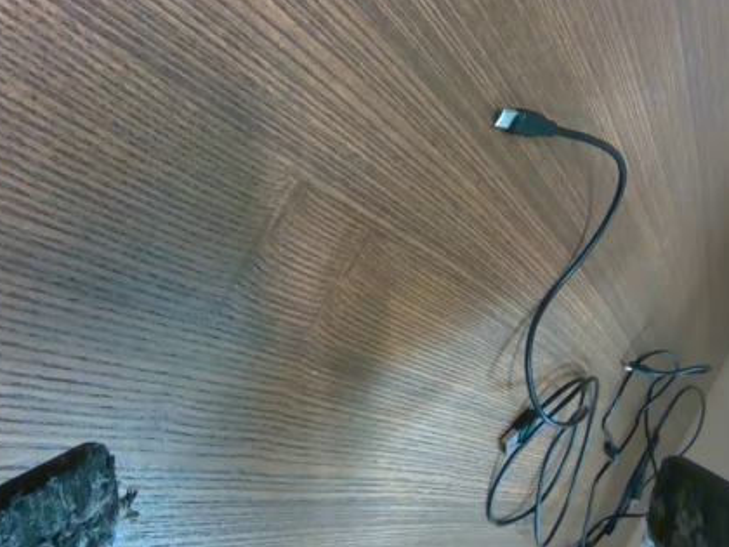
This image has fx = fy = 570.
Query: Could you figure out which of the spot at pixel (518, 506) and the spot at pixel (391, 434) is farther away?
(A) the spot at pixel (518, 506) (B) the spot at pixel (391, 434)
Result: A
